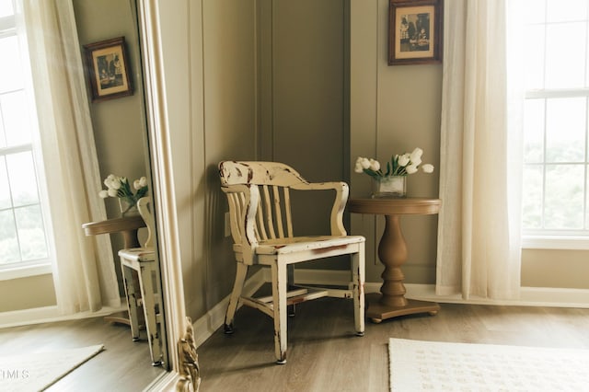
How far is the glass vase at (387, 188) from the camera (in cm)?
239.3
